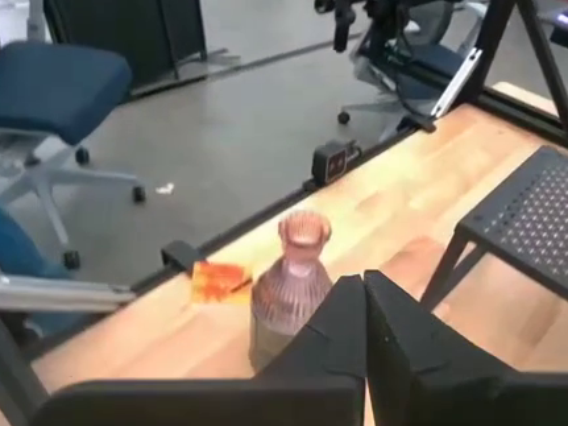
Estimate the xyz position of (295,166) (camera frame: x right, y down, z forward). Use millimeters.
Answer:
(62, -220, 2059)

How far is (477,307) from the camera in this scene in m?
0.474

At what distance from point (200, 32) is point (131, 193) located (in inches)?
53.90

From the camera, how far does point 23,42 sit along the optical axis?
1.523 m

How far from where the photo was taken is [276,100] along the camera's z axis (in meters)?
2.527

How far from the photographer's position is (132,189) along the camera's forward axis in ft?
5.966

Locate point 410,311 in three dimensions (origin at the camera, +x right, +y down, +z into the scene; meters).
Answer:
(0.024, 0.018, 0.077)

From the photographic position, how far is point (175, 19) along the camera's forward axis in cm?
249.5

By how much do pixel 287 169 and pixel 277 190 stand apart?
0.171m

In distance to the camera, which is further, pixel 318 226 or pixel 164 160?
pixel 164 160

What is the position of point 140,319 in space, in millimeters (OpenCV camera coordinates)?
(-145, 109, 445)

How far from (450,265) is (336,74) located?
104.85 inches

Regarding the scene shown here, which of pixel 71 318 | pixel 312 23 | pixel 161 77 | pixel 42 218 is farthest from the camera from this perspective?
pixel 312 23

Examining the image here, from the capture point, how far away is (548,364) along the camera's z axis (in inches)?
16.65

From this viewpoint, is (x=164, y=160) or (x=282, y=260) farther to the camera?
(x=164, y=160)

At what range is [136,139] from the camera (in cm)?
214.9

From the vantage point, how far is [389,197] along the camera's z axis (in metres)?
0.616

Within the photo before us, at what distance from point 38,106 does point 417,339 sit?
139.7 cm

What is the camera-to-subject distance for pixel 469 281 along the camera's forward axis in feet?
1.649

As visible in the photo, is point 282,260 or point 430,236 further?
point 430,236

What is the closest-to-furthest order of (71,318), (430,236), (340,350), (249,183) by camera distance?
(340,350)
(71,318)
(430,236)
(249,183)

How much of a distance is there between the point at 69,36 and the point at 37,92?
2.855 ft

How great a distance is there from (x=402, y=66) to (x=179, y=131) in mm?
1500
